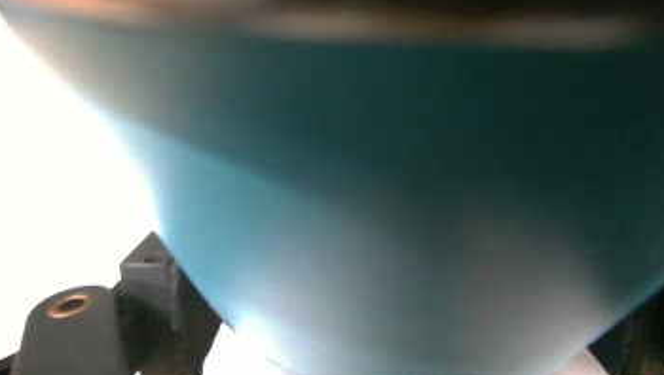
Query: Distance of the surface at (19, 249) from the lens?
Result: 17.6 cm
Query: Quick one: depth of the surface at (4, 182)?
Result: 20.3 cm
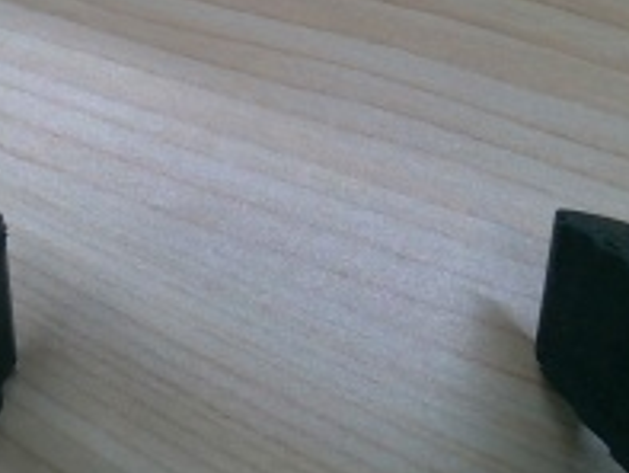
Query: Distance of the surface at (257, 413) from the lens?
Result: 10.1 cm
Query: Quick one: depth of the surface at (27, 180)?
Result: 11.2 cm
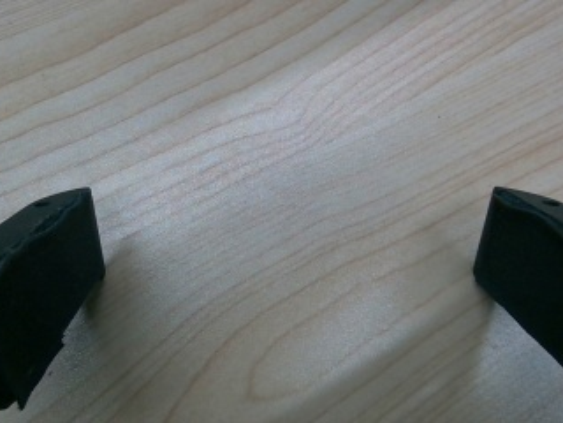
Query: Distance of the surface at (389, 217) from the lens?
Result: 10.5 cm
Query: Quick one: depth of the surface at (296, 258)?
Result: 9.9 cm
